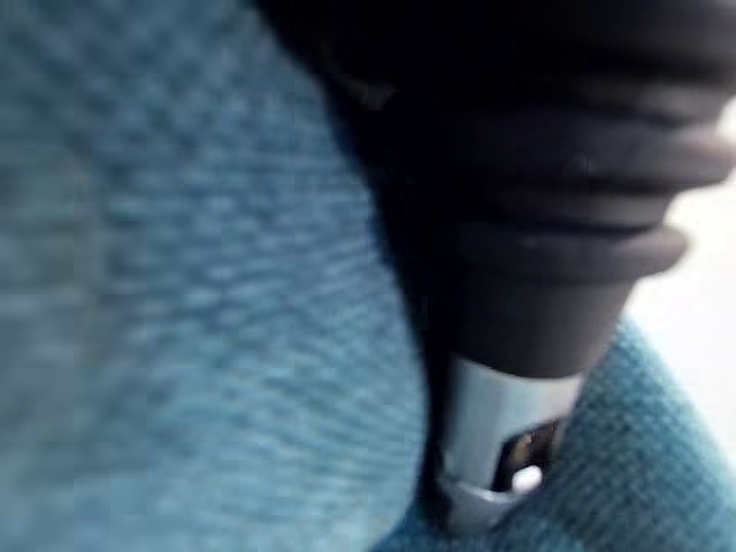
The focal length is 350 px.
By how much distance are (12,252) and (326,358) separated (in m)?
0.039

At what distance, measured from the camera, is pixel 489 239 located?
0.178 ft

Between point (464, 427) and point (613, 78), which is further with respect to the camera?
point (464, 427)

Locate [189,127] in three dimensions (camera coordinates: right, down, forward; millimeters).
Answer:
(-25, -21, 46)

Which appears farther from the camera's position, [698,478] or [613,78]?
[698,478]

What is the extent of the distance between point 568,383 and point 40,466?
7.3 centimetres

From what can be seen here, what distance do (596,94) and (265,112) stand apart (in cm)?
4.6

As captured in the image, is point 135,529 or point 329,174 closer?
point 135,529

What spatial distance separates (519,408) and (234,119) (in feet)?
0.219

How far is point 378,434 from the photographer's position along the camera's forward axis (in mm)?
64

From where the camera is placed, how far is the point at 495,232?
0.177ft

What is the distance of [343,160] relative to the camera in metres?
0.062

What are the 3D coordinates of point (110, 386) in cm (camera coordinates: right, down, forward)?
(-3.0, 1.1, 3.9)

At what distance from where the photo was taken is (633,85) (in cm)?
4.3

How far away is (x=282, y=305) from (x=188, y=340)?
0.014 metres

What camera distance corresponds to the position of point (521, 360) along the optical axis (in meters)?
0.060

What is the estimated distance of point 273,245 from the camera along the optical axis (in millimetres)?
53

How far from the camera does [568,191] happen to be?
0.049m

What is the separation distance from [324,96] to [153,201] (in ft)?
0.109

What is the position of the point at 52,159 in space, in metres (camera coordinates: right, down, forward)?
(-0.035, -0.014, 0.038)

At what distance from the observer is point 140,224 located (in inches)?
1.68
